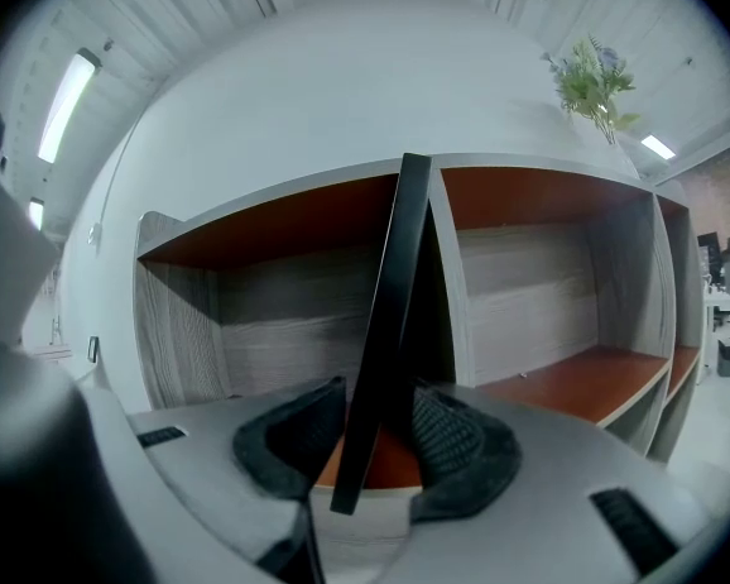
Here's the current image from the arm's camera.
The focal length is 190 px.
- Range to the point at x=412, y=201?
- Approx. 90 mm
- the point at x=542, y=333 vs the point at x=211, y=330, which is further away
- The point at x=211, y=330
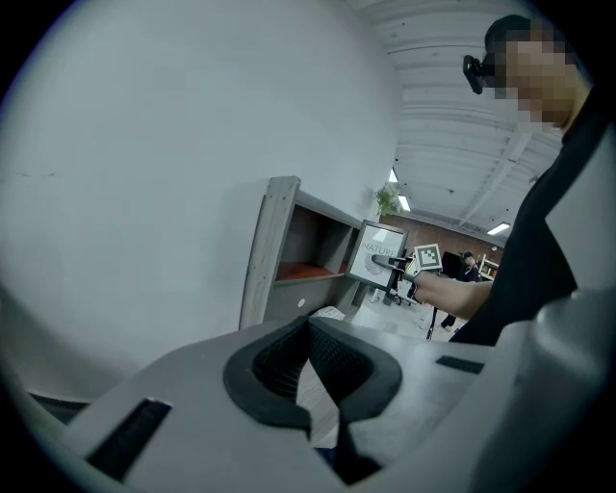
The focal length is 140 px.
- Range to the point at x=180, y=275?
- Approx. 305 mm
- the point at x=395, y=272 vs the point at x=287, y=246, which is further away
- The point at x=287, y=246
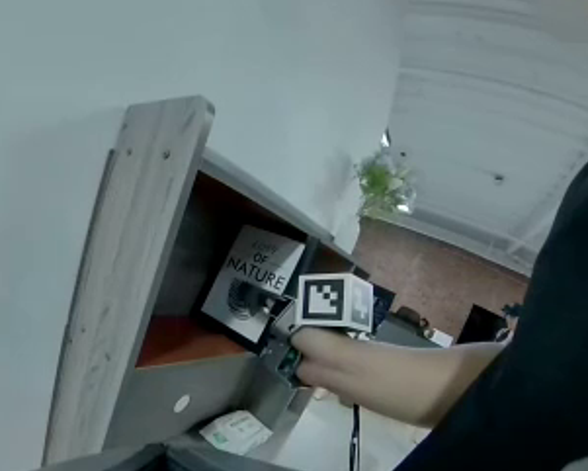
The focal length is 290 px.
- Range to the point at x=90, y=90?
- Approx. 257 mm
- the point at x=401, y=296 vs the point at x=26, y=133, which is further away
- The point at x=401, y=296
